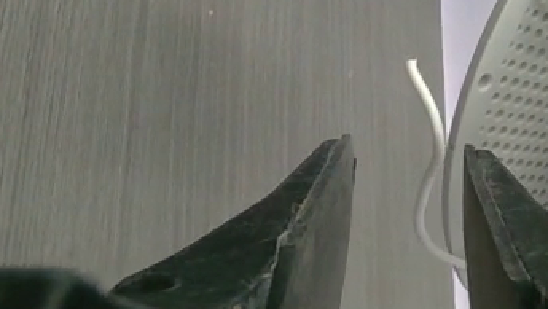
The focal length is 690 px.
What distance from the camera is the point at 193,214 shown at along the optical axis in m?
0.447

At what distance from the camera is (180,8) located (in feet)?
1.498

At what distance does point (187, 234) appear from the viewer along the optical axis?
1.451 feet

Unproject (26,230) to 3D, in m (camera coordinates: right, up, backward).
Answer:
(-0.113, -0.034, -0.358)

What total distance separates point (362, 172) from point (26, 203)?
0.331 m

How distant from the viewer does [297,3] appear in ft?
1.865

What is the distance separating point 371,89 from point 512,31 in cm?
50.9

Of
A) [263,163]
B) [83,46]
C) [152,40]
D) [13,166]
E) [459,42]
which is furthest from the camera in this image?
[459,42]

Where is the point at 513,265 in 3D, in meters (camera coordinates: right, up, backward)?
(0.028, -0.013, -0.078)

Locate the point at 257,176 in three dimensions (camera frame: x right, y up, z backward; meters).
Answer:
(-0.010, -0.014, -0.503)

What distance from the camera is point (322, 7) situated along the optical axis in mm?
600

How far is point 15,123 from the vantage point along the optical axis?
35.9 cm

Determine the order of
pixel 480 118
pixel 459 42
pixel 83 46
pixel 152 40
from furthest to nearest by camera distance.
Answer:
pixel 459 42 → pixel 152 40 → pixel 83 46 → pixel 480 118

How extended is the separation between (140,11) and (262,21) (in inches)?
4.76

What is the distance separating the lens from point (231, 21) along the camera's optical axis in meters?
0.497

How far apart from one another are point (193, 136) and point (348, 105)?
20.2 centimetres

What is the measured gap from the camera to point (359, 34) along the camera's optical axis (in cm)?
65.0

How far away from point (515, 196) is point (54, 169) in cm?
30.5

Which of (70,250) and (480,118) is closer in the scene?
(480,118)

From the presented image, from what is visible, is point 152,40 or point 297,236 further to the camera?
point 152,40

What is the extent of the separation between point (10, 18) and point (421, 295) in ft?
1.574

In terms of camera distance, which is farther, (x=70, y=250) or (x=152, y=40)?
(x=152, y=40)

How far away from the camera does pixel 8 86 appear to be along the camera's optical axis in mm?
357
